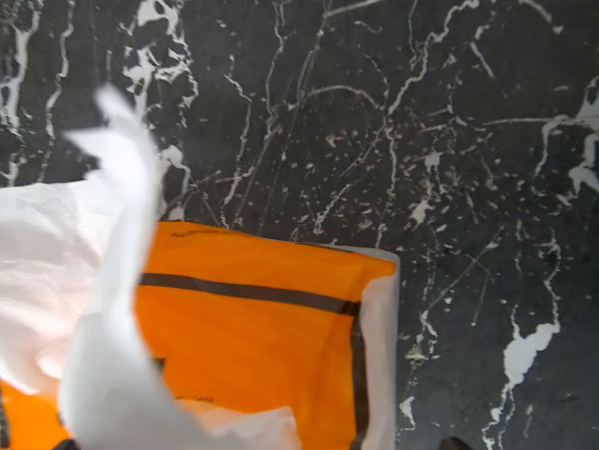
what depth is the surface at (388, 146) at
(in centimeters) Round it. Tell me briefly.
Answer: 18 centimeters.
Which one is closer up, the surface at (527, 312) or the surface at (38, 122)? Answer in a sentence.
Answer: The surface at (527, 312) is closest.
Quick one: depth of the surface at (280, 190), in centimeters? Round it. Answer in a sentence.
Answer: It's roughly 19 centimeters from the lens.
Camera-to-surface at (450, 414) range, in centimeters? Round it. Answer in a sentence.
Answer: I'd estimate 17 centimeters.
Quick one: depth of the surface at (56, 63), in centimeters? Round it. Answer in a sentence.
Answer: Its depth is about 23 centimeters.
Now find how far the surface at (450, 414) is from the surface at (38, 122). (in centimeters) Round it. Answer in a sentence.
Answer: That's roughly 28 centimeters.
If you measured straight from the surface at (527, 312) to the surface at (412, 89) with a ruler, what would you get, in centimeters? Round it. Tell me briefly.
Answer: Just about 10 centimeters.
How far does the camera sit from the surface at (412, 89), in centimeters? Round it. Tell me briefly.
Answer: 18 centimeters.
